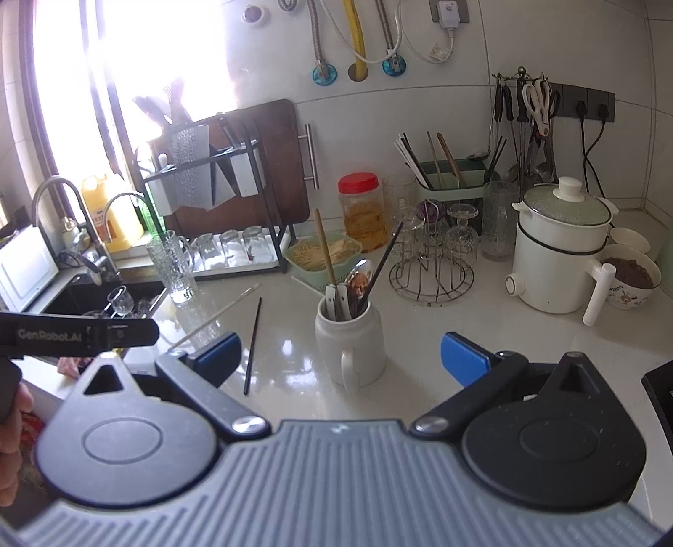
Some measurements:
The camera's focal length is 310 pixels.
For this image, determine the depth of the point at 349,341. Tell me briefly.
The camera is 14.5 inches from the point at 349,341.
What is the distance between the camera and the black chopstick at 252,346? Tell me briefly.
I'd estimate 20.4 inches.
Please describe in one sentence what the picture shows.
The picture shows a kitchen counter with a sink, glassware, utensils and a lidded white pot, viewed from behind a gripper with two jaws.
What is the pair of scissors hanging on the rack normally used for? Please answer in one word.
Cutting
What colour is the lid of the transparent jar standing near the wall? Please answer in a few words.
The lid is red.
